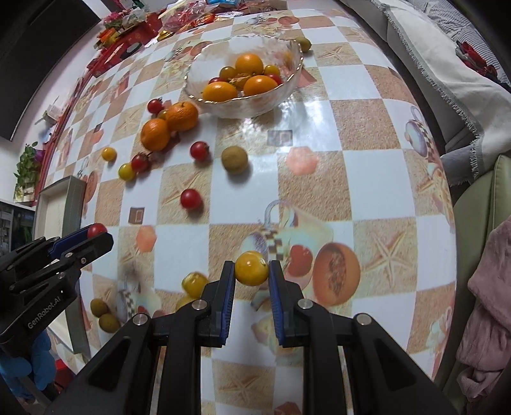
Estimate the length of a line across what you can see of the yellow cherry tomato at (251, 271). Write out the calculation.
Actual size ≈ 2.1 cm
Endpoints: (251, 250), (251, 286)
Size in the image = 286 - 250 = 36 px
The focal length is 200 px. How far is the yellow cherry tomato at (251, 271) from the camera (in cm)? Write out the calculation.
Depth = focal length · actual size / size in the image = 200 · 2.1 / 36 = 11.7 cm
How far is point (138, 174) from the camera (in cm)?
20.8
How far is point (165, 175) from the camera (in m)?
0.198
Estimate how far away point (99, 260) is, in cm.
20.1
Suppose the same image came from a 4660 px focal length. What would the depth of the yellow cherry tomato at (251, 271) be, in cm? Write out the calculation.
Depth = focal length · actual size / size in the image = 4660 · 2.1 / 36 = 271.8 cm
